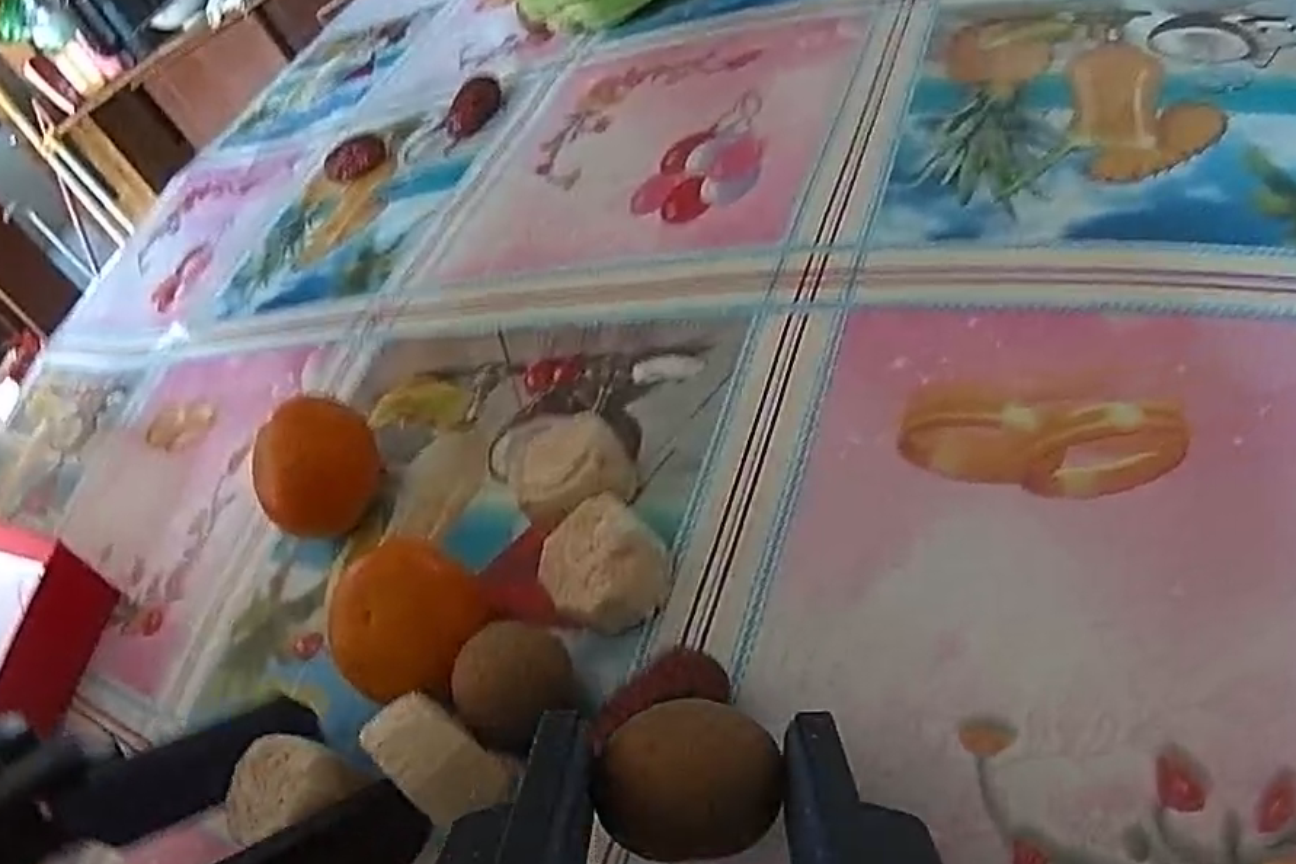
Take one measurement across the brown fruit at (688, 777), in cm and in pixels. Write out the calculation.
True size ≈ 2.2 cm
Edges: (688, 698), (688, 860)
Apparent size = 860 - 698 = 162 px
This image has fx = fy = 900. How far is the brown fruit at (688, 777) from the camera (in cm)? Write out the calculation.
Depth = focal length · true size / apparent size = 900 · 2.2 / 162 = 12.2 cm
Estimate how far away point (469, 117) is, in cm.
32.6
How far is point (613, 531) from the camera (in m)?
0.162
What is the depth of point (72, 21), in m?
1.360
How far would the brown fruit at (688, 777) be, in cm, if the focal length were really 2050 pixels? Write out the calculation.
Depth = focal length · true size / apparent size = 2050 · 2.2 / 162 = 27.8 cm
